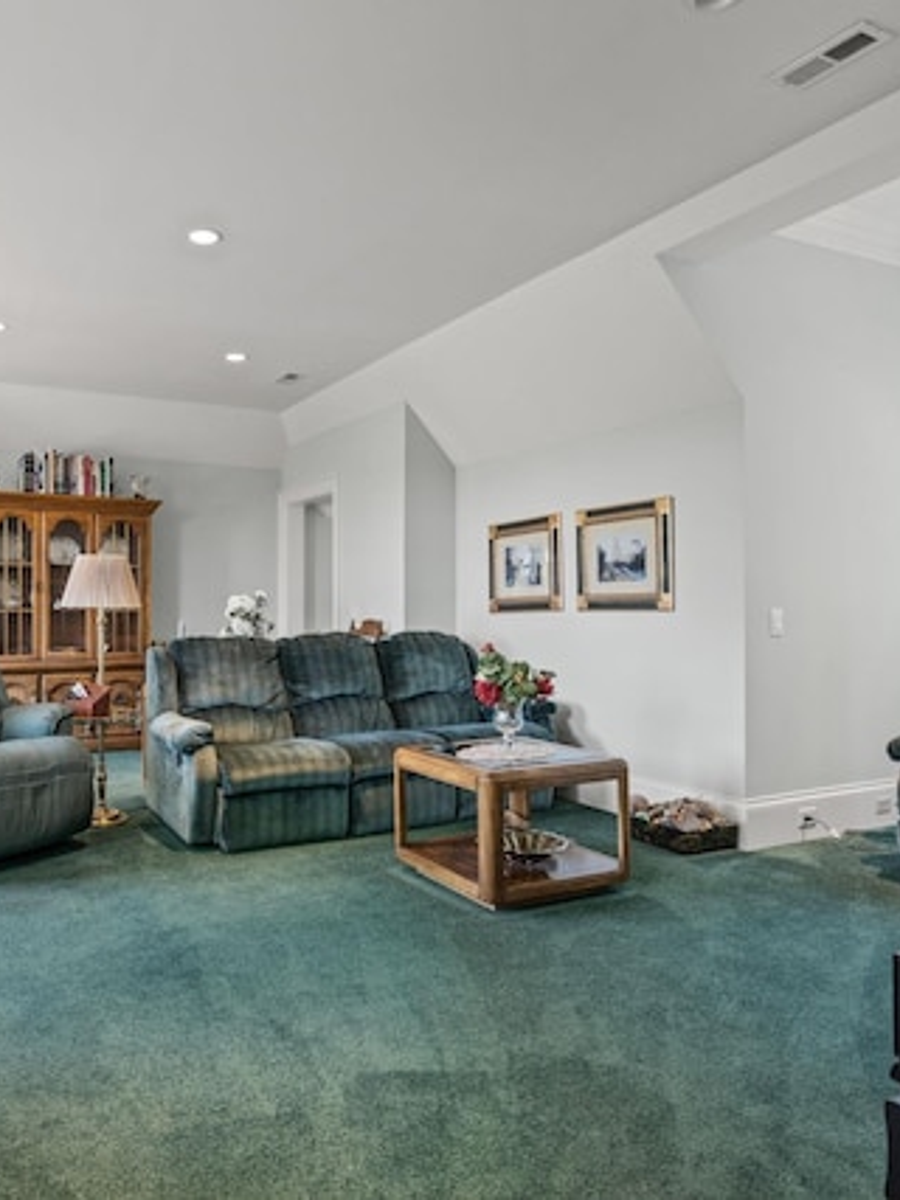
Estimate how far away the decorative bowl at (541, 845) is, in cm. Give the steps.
Endpoints: (503, 837), (570, 845)
Real size ~ 26.6 cm
Size in pixels = sqrt((570 - 503)**2 + (845 - 837)**2) = 67 px
Focal length ~ 900 px
Depth = focal length * real size / size in pixels = 900 * 26.6 / 67 = 357.3 cm
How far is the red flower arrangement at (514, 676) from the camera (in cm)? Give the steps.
Endpoints: (473, 676), (556, 676)
Real size ~ 34.0 cm
Size in pixels = 556 - 473 = 83 px
Depth = focal length * real size / size in pixels = 900 * 34.0 / 83 = 368.7 cm
